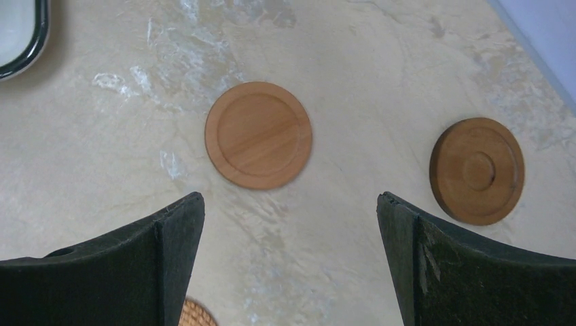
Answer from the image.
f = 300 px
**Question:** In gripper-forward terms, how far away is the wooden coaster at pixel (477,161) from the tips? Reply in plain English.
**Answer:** Something like 4.3in.

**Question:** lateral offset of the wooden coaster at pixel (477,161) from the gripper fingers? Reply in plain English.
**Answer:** About 7.4in right.

